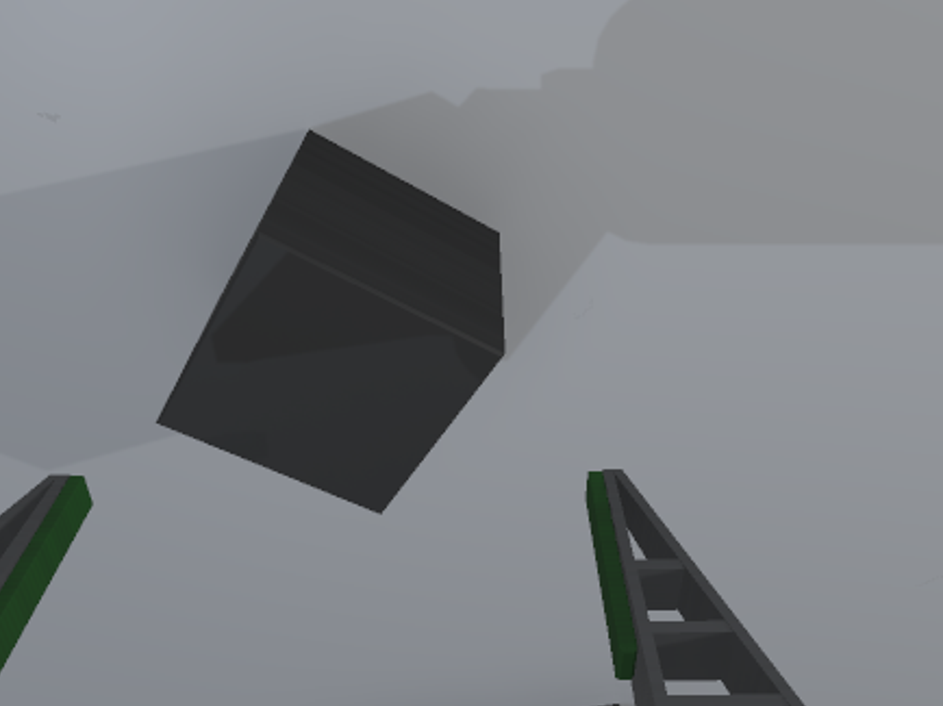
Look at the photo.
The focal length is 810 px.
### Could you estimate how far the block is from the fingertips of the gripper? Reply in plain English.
About 3.2 cm.

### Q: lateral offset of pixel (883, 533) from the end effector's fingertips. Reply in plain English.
About 15.1 cm to the right.

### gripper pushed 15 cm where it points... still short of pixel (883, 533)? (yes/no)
no

